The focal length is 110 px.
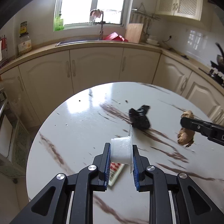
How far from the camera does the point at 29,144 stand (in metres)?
0.84

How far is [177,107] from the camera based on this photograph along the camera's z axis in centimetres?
33.6

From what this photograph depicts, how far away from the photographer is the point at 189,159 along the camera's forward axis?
0.624 feet

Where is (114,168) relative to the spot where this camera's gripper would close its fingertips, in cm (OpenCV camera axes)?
(-0.7, 5.8, 5.2)

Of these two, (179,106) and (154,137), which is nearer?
(154,137)

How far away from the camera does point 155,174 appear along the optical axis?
0.211 feet

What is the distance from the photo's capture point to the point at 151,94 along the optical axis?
0.38 meters

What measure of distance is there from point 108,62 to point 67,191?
775 millimetres

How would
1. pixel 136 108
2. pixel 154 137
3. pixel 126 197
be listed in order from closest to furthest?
pixel 126 197 → pixel 154 137 → pixel 136 108

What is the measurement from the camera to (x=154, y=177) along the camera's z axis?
6.1 cm

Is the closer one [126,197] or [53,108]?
[126,197]

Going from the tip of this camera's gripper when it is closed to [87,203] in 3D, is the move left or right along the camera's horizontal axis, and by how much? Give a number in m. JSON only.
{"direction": "left", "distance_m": 0.025}

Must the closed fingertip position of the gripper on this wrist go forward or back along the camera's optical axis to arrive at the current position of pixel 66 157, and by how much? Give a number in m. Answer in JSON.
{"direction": "forward", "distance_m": 0.058}

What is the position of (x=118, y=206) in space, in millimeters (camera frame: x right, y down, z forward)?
(7, 154, 126)

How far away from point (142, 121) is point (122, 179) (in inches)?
5.24

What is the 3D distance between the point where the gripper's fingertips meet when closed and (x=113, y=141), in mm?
21

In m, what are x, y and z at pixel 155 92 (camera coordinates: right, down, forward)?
(0.166, -0.080, 0.391)

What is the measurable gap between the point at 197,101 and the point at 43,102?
3.832 ft

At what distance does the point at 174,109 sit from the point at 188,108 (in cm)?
9.0

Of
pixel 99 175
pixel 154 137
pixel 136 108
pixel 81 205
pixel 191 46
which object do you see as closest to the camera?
pixel 81 205

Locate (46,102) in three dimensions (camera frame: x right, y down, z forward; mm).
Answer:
(-516, -85, 737)

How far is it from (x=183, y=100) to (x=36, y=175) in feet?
1.78

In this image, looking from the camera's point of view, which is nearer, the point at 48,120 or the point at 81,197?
the point at 81,197

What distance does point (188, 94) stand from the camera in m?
0.68

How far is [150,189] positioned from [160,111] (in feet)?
0.92

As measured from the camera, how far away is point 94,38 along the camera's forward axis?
953mm

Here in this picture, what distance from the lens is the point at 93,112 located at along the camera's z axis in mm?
280
